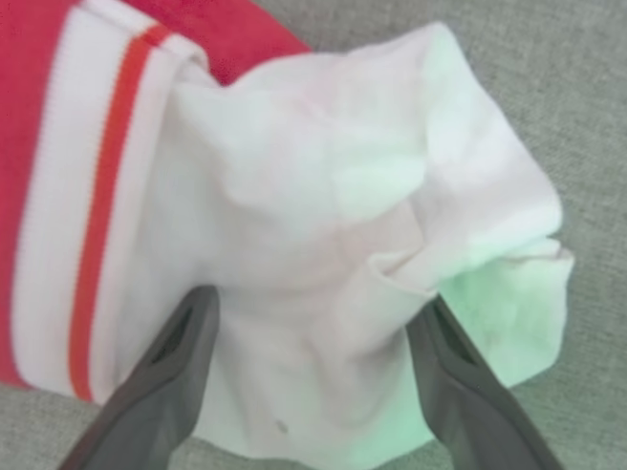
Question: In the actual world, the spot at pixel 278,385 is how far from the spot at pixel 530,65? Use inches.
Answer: 3.6 inches

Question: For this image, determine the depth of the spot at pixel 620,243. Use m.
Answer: 0.109 meters

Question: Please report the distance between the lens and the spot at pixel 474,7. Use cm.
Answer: 10.3 centimeters

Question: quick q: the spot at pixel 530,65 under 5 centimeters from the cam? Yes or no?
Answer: No

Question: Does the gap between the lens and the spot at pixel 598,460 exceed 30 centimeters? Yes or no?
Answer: No

